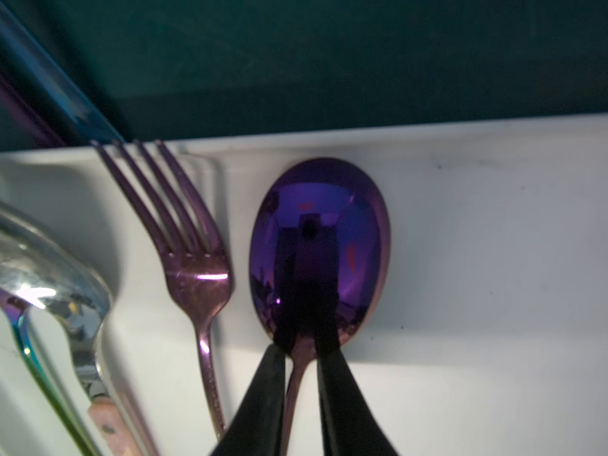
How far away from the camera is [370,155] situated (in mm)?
75

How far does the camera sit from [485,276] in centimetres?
8.8

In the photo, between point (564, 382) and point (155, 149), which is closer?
point (155, 149)

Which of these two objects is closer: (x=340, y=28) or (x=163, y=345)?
(x=340, y=28)

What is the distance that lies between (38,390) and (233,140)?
151mm

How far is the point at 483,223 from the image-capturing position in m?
0.081

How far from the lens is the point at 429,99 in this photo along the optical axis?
0.072 metres

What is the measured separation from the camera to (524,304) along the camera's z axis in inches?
3.57

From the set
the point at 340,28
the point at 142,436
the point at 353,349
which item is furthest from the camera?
the point at 142,436

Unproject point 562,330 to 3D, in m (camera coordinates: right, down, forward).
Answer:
(0.091, 0.034, 0.094)

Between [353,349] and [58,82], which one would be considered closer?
[58,82]

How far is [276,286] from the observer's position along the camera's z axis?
78 mm

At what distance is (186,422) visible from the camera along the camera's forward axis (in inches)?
4.78

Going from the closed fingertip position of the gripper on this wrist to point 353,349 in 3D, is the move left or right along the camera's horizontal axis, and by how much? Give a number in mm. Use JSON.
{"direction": "right", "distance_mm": 22}

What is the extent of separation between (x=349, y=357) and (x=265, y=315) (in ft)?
0.140

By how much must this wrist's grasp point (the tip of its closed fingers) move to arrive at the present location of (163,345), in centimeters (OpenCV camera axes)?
(-5.5, -0.3, 0.9)

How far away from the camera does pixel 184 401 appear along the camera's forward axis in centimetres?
11.6

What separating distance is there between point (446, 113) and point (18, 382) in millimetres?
206

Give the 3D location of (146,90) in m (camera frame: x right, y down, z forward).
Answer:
(-0.047, -0.038, 0.074)

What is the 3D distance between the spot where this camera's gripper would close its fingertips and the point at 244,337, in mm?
23

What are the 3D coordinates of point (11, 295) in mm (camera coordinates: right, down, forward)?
(-113, 24, 94)

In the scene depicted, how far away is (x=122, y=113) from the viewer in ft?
0.250

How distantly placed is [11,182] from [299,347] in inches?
4.26

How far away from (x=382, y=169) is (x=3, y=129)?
0.122m

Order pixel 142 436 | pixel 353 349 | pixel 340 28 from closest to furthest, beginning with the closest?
pixel 340 28
pixel 353 349
pixel 142 436

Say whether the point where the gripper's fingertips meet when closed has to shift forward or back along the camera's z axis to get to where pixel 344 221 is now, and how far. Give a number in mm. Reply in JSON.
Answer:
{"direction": "back", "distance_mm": 24}

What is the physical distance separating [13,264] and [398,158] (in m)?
0.120
